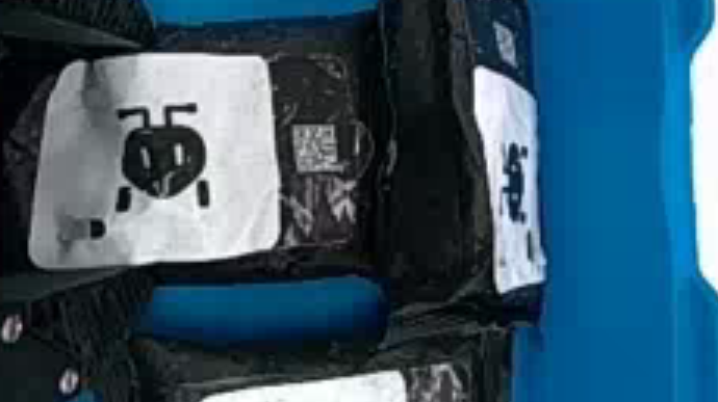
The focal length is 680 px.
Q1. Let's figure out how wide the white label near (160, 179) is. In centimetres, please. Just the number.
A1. 5.8

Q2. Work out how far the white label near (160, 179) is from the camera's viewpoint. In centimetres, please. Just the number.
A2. 17.4

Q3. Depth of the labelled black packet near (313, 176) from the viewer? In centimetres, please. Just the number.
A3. 19.1

